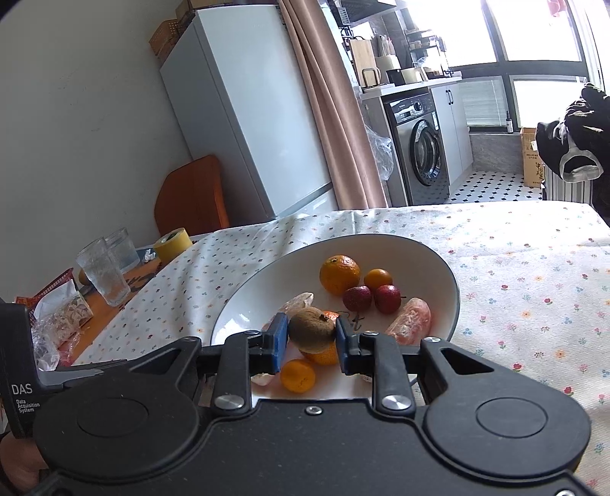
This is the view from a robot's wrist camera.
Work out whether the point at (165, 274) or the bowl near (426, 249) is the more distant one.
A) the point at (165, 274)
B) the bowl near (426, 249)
A
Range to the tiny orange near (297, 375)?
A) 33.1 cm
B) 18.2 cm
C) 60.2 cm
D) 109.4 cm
B
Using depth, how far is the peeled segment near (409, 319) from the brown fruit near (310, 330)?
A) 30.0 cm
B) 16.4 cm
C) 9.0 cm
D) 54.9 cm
C
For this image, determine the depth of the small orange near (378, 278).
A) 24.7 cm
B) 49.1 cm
A
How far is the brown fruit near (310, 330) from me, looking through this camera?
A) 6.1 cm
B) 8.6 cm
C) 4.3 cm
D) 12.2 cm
D
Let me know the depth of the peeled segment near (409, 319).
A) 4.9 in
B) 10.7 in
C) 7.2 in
C
